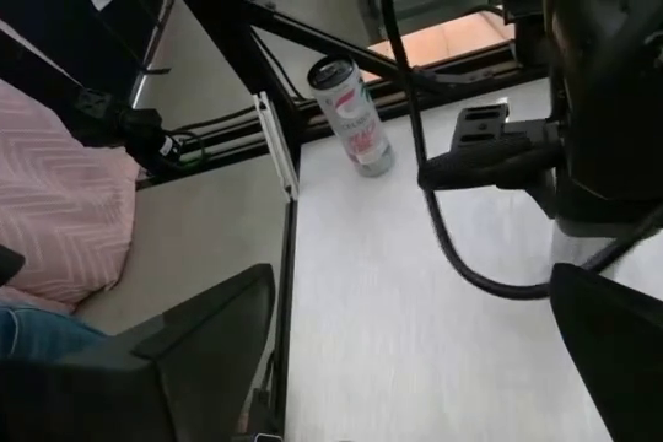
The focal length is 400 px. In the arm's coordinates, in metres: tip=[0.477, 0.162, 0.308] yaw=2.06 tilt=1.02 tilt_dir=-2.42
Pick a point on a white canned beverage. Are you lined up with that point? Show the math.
White canned beverage: at (335, 81)
Going straight down, the gripper lands at: (513, 434)
Error right in the image ≈ -0.107 m
Error up in the image ≈ 0.312 m
Image right, in the arm's axes = (cos(yaw), sin(yaw)) = (cos(2.06), sin(2.06)) = (-0.470, 0.883)
Image up, in the arm's axes = (-sin(yaw), cos(yaw)) = (-0.883, -0.470)
Move = error right · image right + error up · image up = -0.107 · (-0.470, 0.883) + 0.312 · (-0.883, -0.470) = (-0.225, -0.241) m
New position = tip + move = (0.477, 0.162) + (-0.225, -0.241) = (0.252, -0.079) m
Length of the move = √((-0.225)² + (-0.241)²) = 0.330 m
Lined up (within 0.02 m)? 0.330 ≥ 0.02, so no
